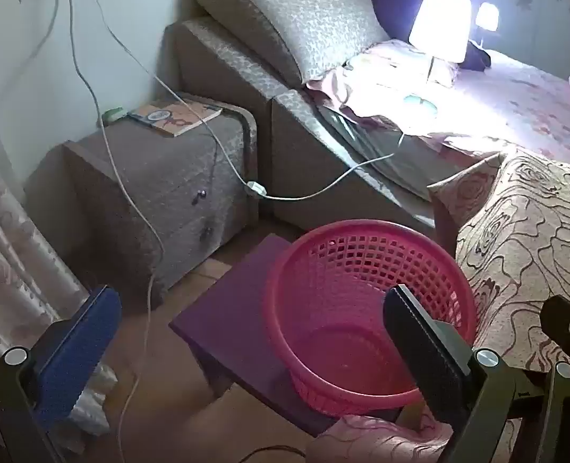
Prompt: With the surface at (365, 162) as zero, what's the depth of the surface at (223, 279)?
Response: -13.4in

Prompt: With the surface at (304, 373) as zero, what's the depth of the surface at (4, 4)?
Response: 7.4in

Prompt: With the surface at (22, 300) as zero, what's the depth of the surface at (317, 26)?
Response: 20.9in

